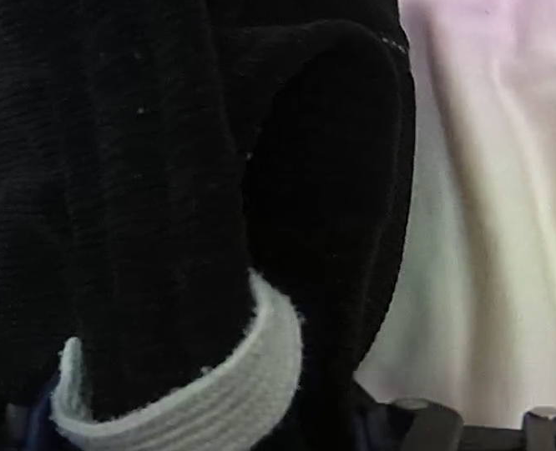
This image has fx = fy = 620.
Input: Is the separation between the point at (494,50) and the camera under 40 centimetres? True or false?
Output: true
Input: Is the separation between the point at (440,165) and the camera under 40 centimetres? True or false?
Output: true
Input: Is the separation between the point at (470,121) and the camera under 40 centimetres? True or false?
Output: true
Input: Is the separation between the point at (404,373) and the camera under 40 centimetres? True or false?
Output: true
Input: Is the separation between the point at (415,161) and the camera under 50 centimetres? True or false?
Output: true
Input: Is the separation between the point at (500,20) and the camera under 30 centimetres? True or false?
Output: true
